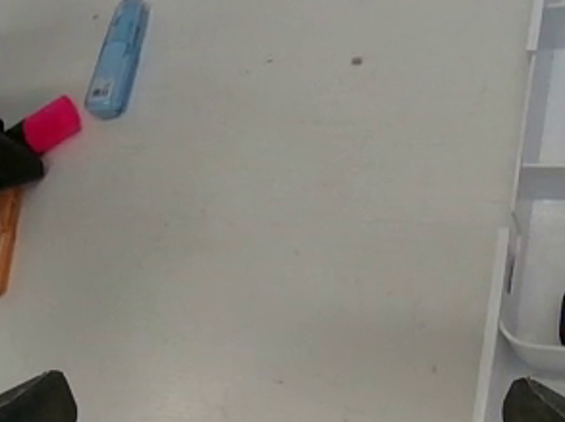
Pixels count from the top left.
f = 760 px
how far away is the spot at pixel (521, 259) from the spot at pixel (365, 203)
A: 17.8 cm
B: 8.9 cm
B
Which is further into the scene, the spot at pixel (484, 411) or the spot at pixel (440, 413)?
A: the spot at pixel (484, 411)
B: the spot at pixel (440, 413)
B
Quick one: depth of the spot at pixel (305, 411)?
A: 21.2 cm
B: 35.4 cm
B
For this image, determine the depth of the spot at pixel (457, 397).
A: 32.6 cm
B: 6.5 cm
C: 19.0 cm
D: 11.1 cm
A
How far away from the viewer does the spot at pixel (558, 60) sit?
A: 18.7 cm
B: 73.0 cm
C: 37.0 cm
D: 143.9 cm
C
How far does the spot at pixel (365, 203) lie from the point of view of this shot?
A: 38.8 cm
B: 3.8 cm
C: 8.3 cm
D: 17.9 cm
A
